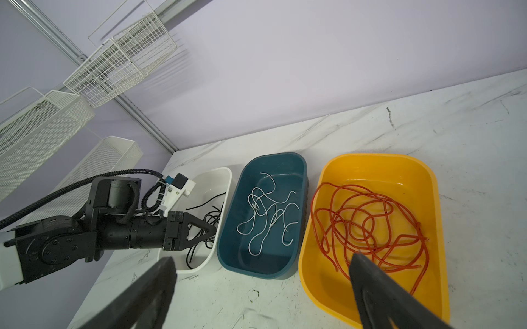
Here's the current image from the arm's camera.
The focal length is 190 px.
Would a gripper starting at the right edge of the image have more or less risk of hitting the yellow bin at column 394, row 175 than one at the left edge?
More.
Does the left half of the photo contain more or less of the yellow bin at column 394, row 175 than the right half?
Less.
